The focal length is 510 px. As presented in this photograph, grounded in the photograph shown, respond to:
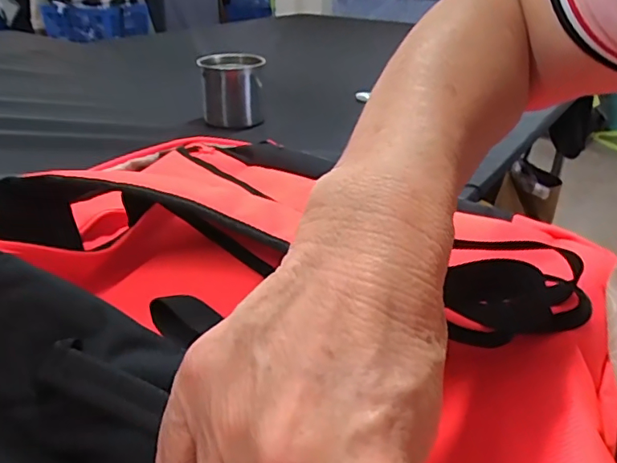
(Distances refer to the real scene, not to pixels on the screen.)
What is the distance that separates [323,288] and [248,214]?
0.198 metres

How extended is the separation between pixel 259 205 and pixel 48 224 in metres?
0.178

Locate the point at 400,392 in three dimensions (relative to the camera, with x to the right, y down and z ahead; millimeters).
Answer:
(26, 46, 146)

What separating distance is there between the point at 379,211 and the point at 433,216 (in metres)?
0.019

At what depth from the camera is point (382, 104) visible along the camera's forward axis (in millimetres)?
226

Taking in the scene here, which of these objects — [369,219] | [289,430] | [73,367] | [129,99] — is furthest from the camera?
[129,99]

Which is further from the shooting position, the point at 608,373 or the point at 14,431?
the point at 608,373

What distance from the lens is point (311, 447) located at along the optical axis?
0.449ft

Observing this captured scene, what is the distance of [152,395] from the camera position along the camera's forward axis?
246 mm

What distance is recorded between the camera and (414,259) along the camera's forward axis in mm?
169

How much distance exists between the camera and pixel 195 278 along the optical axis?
0.394 m

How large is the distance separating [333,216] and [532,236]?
0.332 metres

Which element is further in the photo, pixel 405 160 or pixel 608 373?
pixel 608 373

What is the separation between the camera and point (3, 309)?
0.287 meters

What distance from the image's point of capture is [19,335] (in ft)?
0.923

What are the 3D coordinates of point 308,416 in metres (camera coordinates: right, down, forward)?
(0.000, 0.051, 0.141)

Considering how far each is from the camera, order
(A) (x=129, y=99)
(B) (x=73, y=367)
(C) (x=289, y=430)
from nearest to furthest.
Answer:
(C) (x=289, y=430), (B) (x=73, y=367), (A) (x=129, y=99)

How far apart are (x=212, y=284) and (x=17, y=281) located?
0.445ft

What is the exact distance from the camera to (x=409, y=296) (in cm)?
16.3

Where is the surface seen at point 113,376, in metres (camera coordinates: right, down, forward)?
(-0.096, 0.072, 0.253)

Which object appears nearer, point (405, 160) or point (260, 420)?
point (260, 420)

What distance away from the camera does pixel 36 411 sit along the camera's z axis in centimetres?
27.2

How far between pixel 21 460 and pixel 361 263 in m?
0.227
